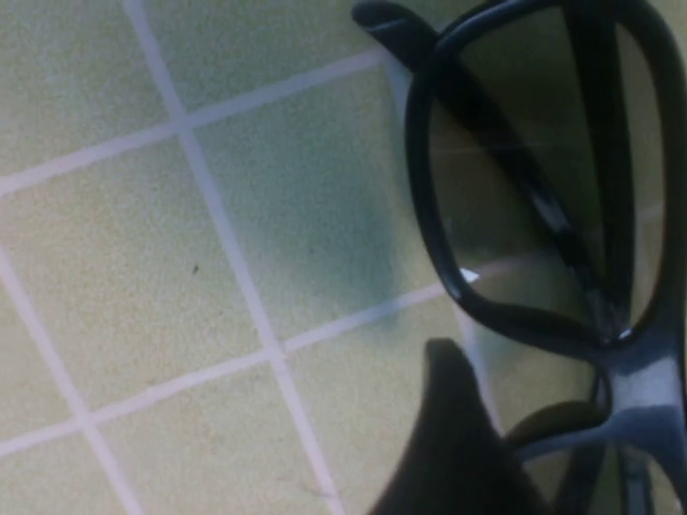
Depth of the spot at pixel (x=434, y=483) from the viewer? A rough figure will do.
approx. 71mm
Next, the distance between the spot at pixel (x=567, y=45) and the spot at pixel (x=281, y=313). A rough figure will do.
approx. 79mm
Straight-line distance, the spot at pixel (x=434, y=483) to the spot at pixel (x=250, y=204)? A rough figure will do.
approx. 72mm
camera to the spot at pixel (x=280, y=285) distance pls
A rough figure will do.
approx. 138mm
